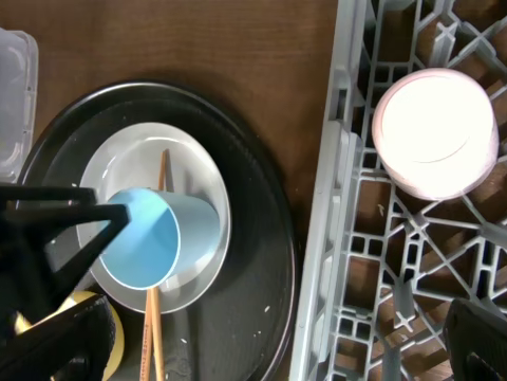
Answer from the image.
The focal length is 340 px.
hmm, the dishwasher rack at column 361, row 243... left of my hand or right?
right
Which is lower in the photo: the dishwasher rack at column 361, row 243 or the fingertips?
the fingertips
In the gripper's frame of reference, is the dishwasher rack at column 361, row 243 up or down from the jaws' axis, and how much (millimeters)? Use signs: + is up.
-82
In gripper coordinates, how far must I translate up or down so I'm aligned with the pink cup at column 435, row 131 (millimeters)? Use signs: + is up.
+26
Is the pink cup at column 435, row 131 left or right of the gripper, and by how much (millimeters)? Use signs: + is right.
+80
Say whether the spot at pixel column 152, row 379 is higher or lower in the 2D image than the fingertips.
lower
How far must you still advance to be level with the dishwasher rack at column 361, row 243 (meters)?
0.160
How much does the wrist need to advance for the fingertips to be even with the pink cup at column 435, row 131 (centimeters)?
9.6
